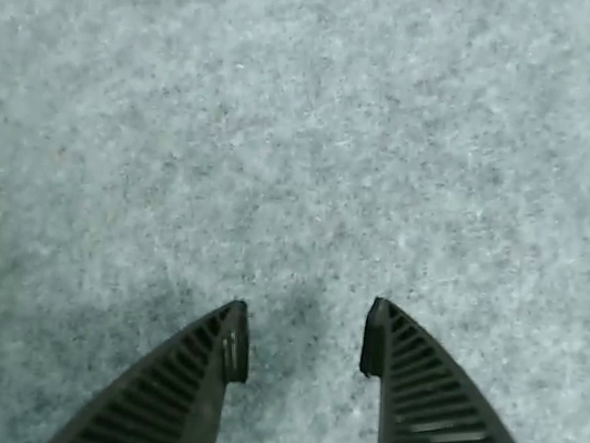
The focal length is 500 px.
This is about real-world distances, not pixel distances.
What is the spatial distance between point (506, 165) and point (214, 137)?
0.303 feet

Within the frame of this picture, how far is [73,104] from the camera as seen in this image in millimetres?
159

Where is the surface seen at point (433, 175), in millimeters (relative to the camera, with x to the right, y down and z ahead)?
(43, -14, 157)

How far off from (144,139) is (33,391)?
0.079 m

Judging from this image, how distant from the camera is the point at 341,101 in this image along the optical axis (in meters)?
0.163

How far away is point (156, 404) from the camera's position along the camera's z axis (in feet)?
0.295

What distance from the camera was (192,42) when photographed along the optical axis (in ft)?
0.546

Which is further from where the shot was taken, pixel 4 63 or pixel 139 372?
pixel 4 63

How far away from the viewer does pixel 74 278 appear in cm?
14.5

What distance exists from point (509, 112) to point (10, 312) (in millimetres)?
164

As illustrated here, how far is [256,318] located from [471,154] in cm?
8.4

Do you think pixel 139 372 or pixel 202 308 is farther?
pixel 202 308

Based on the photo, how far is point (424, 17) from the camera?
172 millimetres

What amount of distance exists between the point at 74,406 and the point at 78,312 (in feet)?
0.083

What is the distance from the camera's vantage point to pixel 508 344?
14.4 centimetres

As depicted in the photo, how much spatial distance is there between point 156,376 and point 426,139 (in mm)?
109

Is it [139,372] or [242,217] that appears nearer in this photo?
[139,372]

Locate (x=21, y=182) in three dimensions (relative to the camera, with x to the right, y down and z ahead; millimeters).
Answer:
(-83, -12, 152)

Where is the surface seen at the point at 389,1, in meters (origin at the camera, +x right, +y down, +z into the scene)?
(0.033, -0.076, 0.173)

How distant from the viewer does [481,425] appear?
84 millimetres

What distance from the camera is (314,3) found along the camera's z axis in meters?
0.172
